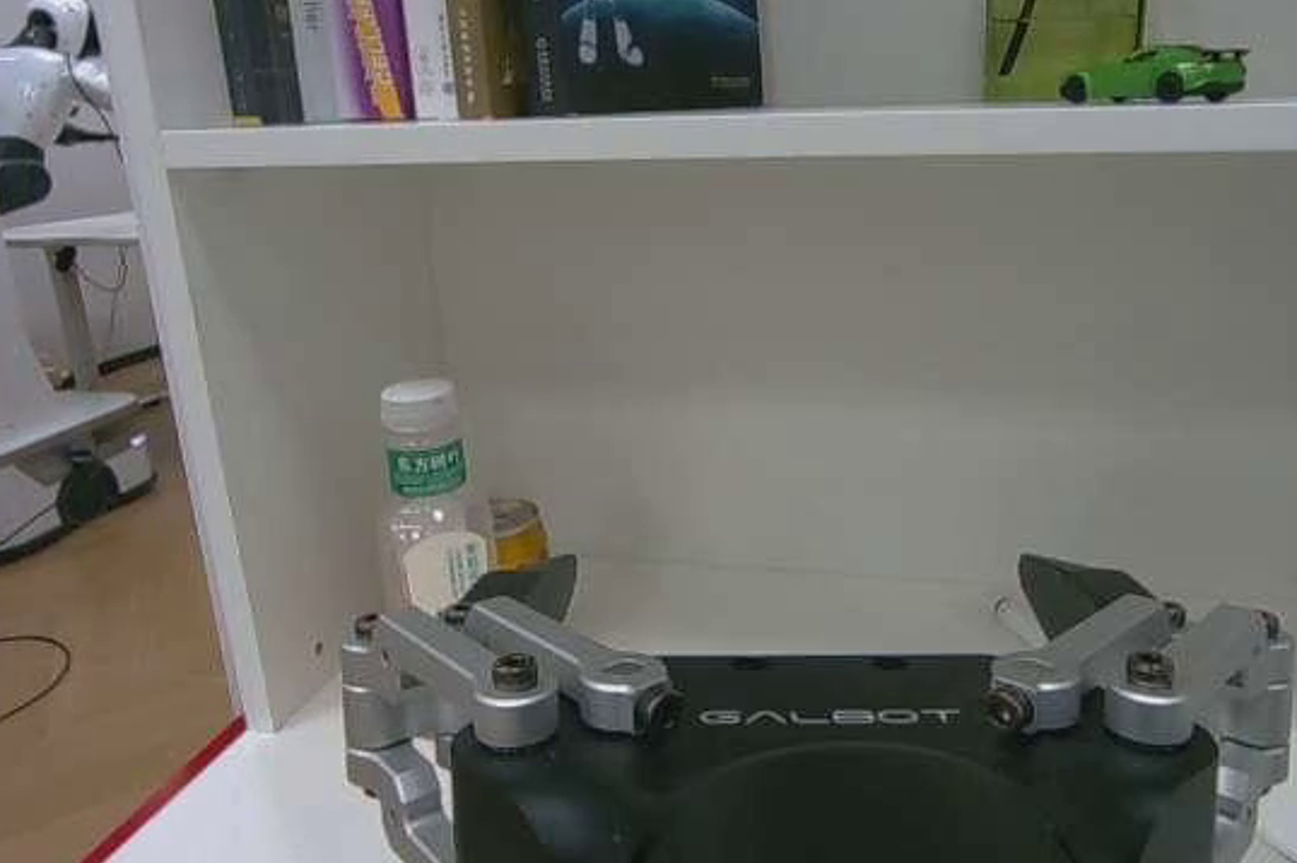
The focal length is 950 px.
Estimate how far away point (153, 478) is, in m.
2.890
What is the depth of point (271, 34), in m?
0.508
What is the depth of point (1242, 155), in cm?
58.3
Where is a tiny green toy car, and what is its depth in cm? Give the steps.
Position in the image: (1163, 71)
Endpoints: (1076, 73), (1245, 73)
Span in pixels = 1245 - 1076 = 169 px
True span ≈ 7.1 cm
Distance from the camera = focal length · true span / span in pixels = 950 · 7.1 / 169 = 39.9 cm
